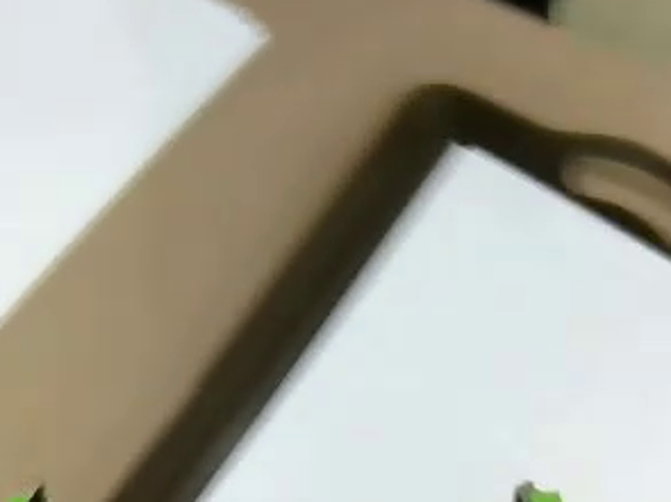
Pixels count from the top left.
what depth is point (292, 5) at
About 53.1 cm.
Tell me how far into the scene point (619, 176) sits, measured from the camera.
About 44.1 cm.
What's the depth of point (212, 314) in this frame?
About 45.7 cm.
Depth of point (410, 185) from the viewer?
About 46.3 cm.
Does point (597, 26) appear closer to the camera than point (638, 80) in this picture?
No.
